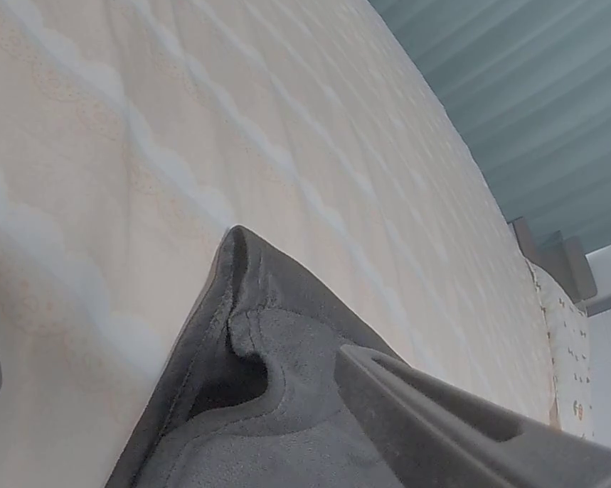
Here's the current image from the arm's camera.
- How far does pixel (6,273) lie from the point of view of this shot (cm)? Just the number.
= 9.2
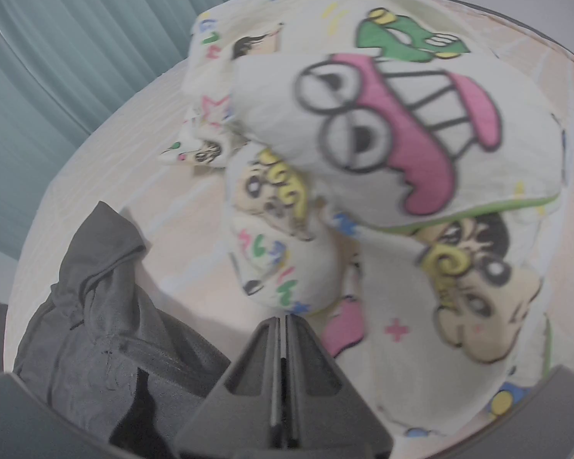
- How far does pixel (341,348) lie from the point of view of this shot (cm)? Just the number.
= 6.5
